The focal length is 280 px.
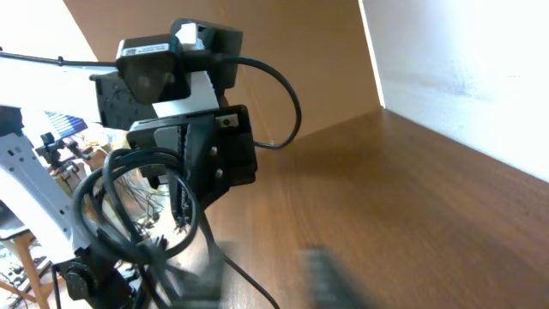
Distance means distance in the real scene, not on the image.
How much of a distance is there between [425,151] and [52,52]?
8.568 feet

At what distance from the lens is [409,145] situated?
703 millimetres

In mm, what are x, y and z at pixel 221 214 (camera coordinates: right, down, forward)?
(-130, 153, 716)

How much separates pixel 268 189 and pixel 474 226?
455 millimetres

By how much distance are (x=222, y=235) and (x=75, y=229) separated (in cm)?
28.9

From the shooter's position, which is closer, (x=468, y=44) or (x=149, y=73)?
(x=149, y=73)

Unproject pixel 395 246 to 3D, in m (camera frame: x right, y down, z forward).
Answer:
(0.199, 0.148, 0.445)

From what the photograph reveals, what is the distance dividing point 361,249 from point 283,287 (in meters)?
0.144

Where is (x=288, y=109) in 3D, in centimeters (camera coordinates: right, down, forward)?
(5.5, -15.1, 93.6)

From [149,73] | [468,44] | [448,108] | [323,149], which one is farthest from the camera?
[323,149]

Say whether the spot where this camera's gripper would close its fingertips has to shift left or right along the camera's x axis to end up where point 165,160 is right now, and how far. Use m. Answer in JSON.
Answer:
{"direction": "left", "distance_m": 0.074}

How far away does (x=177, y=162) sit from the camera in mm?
194

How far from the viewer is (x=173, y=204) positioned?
17.6 cm

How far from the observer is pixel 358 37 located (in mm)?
876

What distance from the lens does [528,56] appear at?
0.415 metres

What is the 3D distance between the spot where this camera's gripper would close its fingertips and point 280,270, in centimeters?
42.4

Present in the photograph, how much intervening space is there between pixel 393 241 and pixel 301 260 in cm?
15.7

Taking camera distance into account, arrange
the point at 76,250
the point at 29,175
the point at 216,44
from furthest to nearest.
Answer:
the point at 76,250, the point at 29,175, the point at 216,44

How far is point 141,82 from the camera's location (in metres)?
0.198

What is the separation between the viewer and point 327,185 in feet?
2.183

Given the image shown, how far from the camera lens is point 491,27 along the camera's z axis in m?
0.458

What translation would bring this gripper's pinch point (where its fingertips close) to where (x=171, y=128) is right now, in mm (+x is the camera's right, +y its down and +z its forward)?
(-78, -55, 123)

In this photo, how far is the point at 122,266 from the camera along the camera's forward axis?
0.590 metres

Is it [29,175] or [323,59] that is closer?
[29,175]

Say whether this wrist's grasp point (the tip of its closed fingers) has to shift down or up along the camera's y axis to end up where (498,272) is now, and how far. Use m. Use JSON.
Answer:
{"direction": "down", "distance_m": 0.118}

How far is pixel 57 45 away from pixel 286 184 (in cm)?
232.6

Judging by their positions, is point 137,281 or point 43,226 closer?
point 43,226
